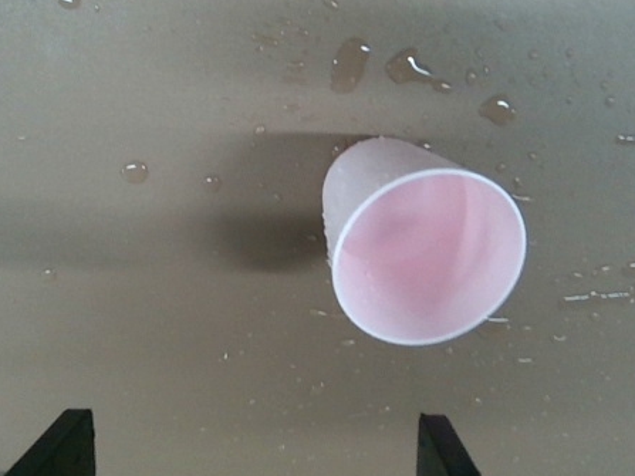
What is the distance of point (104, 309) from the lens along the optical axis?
0.30 meters

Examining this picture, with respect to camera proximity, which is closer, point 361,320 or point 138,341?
point 361,320

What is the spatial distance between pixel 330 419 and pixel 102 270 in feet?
0.57

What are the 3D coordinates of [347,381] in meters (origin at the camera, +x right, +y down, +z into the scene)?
(0.018, 0.090, 0.346)

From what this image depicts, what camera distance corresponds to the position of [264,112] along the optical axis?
265 mm

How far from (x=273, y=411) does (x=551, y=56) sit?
0.26 m

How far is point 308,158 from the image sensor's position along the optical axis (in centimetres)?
27.9

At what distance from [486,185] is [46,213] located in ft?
0.68

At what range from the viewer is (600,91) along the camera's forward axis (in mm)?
288

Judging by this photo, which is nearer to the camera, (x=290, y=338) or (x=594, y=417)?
(x=290, y=338)

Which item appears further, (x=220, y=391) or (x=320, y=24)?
(x=220, y=391)

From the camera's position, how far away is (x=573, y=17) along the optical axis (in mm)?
270

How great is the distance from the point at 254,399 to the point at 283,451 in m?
0.05

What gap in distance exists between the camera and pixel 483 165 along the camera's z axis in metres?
0.30

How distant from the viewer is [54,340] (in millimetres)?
301

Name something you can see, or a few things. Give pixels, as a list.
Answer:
- cup (428, 259)

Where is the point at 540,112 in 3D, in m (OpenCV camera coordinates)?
(0.115, -0.064, 0.288)

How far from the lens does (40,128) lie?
251mm
